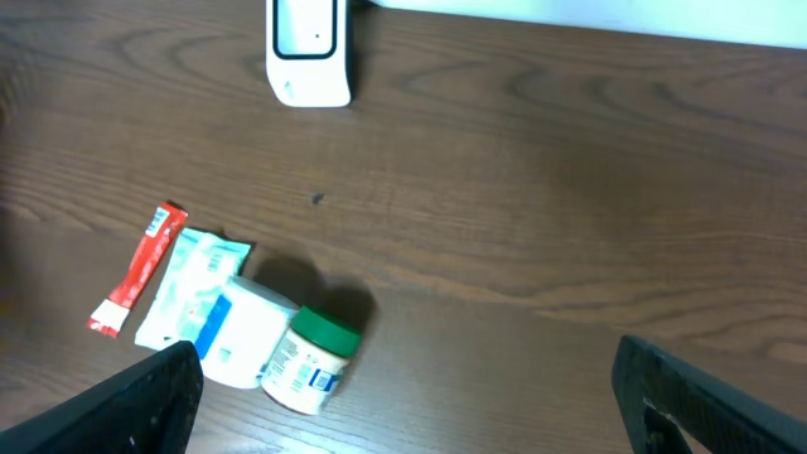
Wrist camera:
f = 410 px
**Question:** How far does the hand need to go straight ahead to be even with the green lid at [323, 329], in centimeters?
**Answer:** About 23.0 centimeters, forward only.

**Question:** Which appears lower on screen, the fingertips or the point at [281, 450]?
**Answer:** The point at [281, 450] is lower in the photo.

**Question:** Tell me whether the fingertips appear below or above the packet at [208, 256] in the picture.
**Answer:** In the picture, the fingertips are below the packet at [208, 256].

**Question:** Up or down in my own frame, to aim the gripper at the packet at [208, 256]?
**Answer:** In the gripper's own frame, the vertical direction toward the packet at [208, 256] is down.

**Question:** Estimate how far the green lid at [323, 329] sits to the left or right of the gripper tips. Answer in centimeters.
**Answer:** Roughly 7.2 centimeters to the left for the green lid at [323, 329].

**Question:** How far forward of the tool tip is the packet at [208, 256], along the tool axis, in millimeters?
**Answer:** Looks like 316 millimeters.

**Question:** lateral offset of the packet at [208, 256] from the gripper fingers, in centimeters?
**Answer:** Close to 21.0 centimeters to the left.

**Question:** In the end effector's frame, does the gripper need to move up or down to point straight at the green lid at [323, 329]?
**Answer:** To aim directly at the green lid at [323, 329], the end effector must shift, in its own frame, down.

